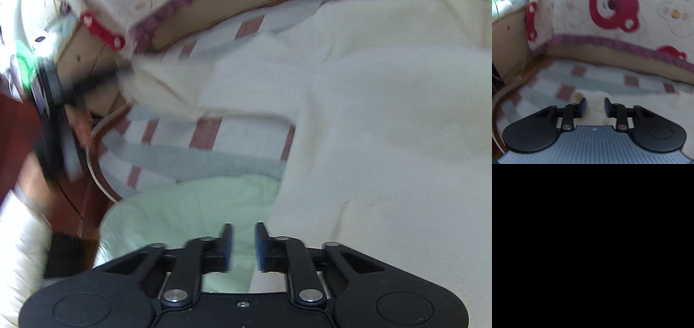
Depth reading at the bed at (x=605, y=55) in millimeters?
415 mm
For the log: distance between point (x=602, y=84) and the checked bedsheet at (x=567, y=75) in millimeters?
154 mm
Which one is farther, camera-wise: point (x=670, y=67) or point (x=526, y=52)?
point (x=526, y=52)
distance from the bed at (x=605, y=55) to point (x=632, y=150) in millimeters?
406 mm
How much distance separates the camera from the checked bedsheet at (x=567, y=75) in millimeters?
397 mm
Would you say point (x=538, y=53) sits under 760 mm away from the camera? True or false?
true
Find the difference in distance from the camera, point (x=602, y=84) versus point (x=632, y=150). Answer in millimeters.
325 mm
